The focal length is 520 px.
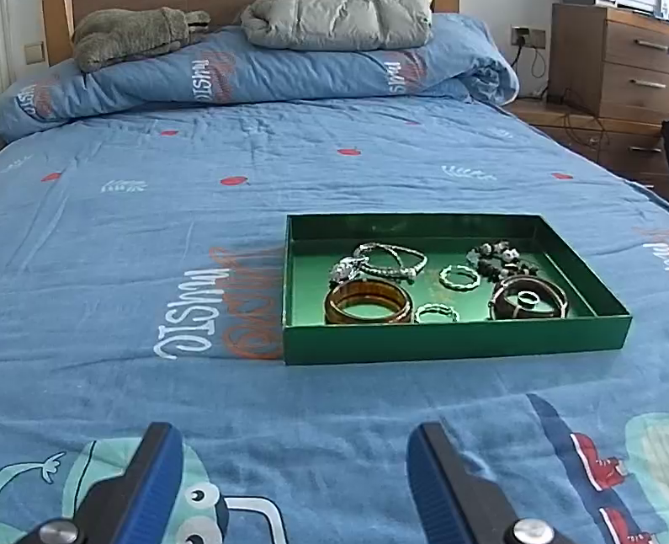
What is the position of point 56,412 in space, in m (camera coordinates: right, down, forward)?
(-0.208, 0.104, 0.338)

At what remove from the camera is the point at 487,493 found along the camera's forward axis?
0.283ft

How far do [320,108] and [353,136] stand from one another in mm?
310

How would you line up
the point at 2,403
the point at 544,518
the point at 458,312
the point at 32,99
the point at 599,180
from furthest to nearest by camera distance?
the point at 32,99, the point at 599,180, the point at 458,312, the point at 2,403, the point at 544,518

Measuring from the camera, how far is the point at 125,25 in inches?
50.54

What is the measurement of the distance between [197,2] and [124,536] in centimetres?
191.7

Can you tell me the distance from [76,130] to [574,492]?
134.0cm

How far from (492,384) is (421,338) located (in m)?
0.065

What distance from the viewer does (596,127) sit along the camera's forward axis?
1677 millimetres

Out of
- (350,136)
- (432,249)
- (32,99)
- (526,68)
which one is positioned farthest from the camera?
(526,68)

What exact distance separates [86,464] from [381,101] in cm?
128.7

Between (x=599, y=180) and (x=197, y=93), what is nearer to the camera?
(x=599, y=180)

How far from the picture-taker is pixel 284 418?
13.54 inches

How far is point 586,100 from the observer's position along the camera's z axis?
1750 millimetres

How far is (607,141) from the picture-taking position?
1.702m

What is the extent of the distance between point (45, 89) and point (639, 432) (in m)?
1.536

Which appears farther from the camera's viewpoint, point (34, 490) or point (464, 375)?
point (464, 375)

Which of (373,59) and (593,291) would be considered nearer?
(593,291)

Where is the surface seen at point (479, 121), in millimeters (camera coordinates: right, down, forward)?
(371, -383, 1246)

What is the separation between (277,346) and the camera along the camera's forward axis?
0.408 metres

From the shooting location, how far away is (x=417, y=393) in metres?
0.363

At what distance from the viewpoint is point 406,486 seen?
296mm

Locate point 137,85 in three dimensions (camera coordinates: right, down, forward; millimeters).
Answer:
(-536, -523, 1294)
